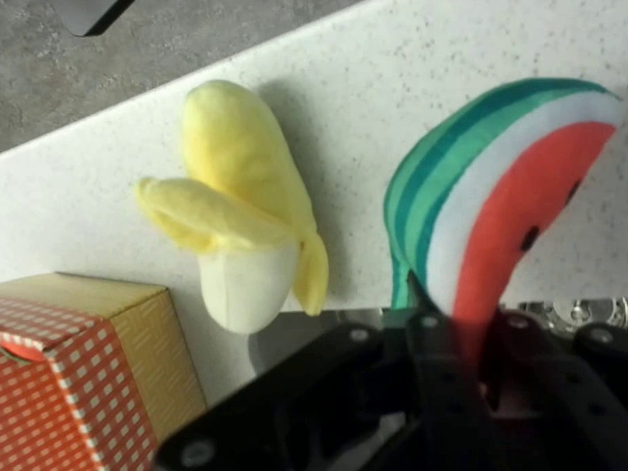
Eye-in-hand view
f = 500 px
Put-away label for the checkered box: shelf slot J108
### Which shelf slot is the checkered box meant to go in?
J108

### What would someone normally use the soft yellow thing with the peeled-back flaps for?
playing or cuddling

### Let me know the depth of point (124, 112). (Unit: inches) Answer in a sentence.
The camera is 12.5 inches from point (124, 112).

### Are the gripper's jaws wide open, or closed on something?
closed on something

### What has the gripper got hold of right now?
a plush watermelon slice

